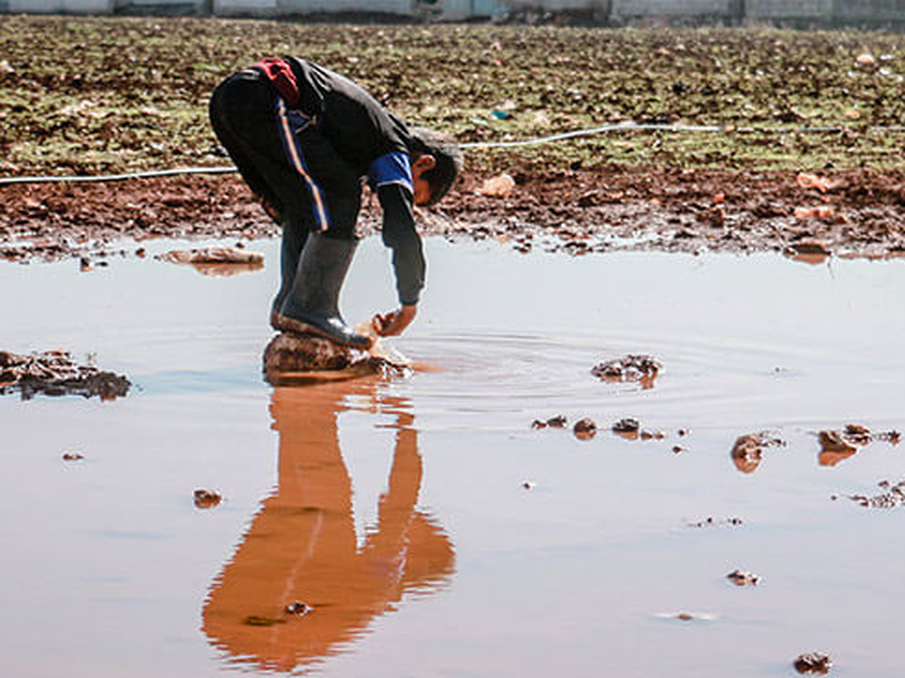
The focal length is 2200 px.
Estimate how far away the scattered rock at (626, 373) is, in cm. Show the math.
Endpoints: (593, 367), (659, 377)
Actual size ≈ 25.9 cm
Apparent size = √((659 − 593)² + (377 − 367)²) = 67 px
Depth = focal length × actual size ÷ apparent size = 2200 × 25.9 ÷ 67 = 850.4 cm
